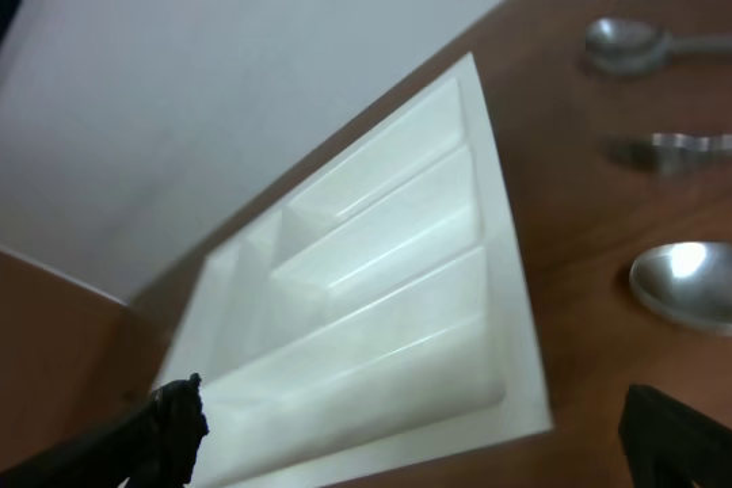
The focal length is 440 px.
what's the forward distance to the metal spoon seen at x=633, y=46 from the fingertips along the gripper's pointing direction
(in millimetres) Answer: About 295 millimetres
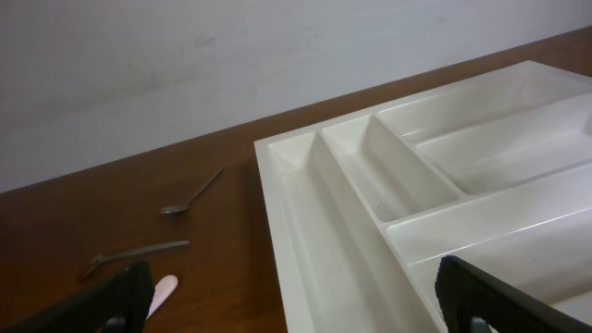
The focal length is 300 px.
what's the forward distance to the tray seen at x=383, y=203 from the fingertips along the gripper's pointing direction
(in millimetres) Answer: About 224 millimetres
